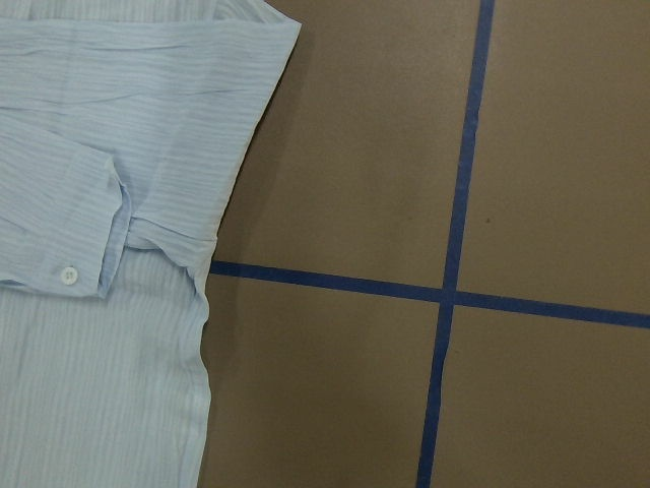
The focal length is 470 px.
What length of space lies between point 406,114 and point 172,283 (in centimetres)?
20.2

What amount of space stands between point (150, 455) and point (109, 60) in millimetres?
282

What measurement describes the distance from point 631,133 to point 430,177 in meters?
0.141

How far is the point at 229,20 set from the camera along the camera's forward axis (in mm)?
330

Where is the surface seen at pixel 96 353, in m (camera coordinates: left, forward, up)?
(0.163, 0.333, -0.078)

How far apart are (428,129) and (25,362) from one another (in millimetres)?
330

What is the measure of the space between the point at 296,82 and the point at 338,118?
1.56 inches

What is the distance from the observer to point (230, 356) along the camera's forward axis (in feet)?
1.089

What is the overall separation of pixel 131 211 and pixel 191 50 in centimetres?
12.2

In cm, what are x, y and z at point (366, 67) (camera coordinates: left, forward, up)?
(-2.8, 33.1, 12.3)

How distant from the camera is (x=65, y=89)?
1.105 feet

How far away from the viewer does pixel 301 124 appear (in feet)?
1.089

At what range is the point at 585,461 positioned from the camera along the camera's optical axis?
32.0 cm

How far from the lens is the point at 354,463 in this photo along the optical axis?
32.7 cm

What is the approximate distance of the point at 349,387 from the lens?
1.077 ft

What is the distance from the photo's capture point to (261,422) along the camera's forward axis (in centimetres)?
33.0

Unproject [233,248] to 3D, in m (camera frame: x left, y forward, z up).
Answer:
(0.066, 0.333, -0.004)

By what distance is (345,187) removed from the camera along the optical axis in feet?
1.083
